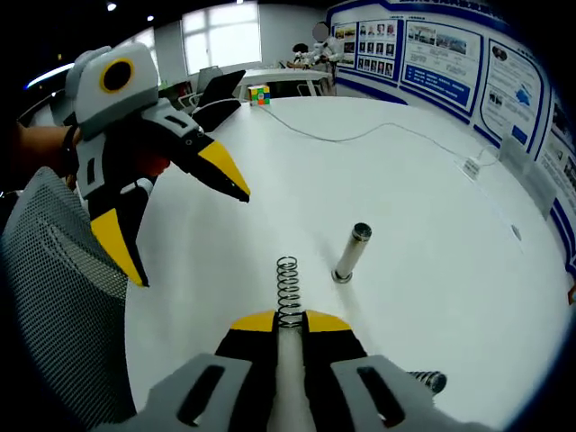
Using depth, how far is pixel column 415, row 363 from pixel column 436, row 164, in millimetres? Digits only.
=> 337
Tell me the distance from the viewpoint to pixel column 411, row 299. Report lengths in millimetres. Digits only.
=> 125
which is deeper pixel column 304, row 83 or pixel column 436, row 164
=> pixel column 304, row 83
